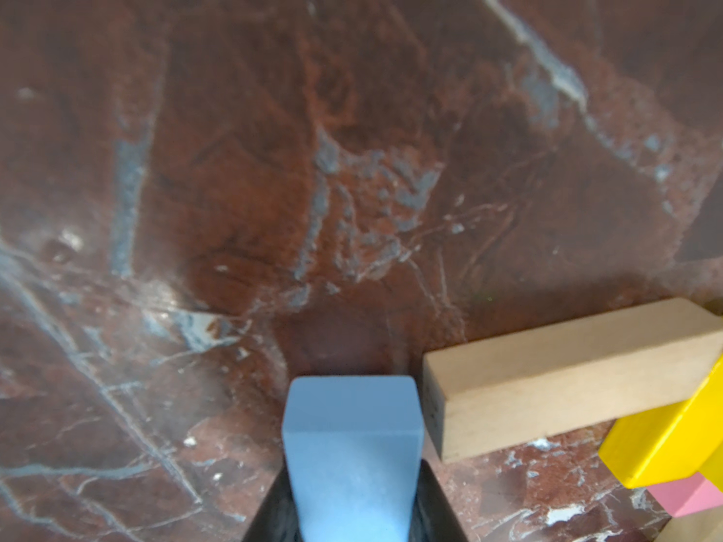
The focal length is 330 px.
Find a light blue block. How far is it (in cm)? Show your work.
Position in the image: (352, 422)
Edge pixels: (289, 475), (417, 475)
Size in pixels = 417 - 289 = 128 px
Real size ≈ 2.8 cm
Distance from the camera = focal length · real size / size in pixels = 330 · 2.8 / 128 = 7.2 cm
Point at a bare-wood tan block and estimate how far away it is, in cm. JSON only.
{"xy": [511, 389], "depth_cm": 7.5}
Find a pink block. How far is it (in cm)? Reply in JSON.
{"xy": [691, 495], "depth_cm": 12.8}
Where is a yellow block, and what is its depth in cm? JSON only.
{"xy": [658, 444], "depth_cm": 10.4}
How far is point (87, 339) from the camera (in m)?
0.065
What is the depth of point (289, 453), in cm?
7.0
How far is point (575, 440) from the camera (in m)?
0.120
